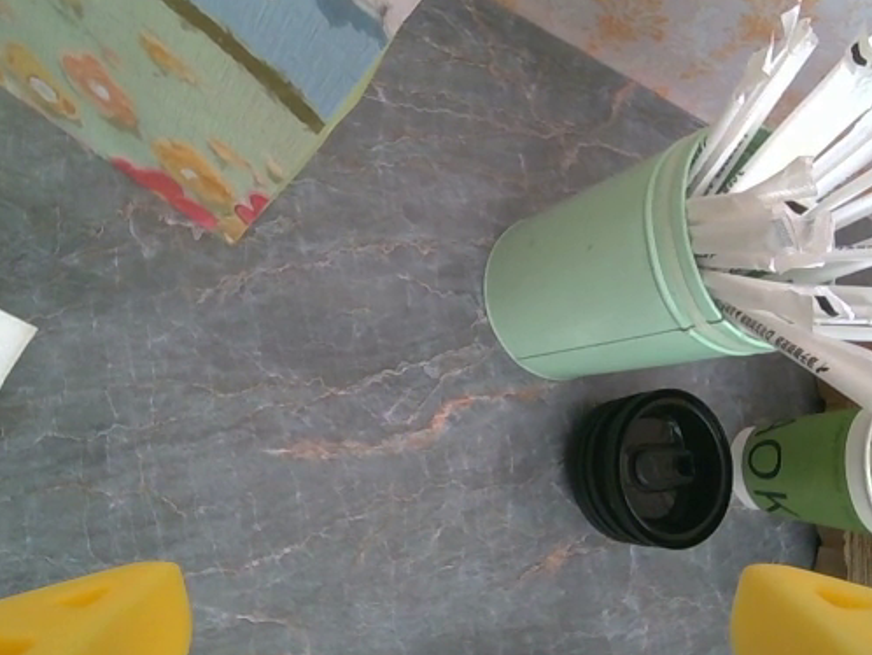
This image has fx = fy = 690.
> Lateral shift needed to align the end effector with the black lid (centimetres)? No need to be exact.
11 centimetres to the right.
> would 50 centimetres of forward travel leave the gripper short of the black lid
Yes or no?
No.
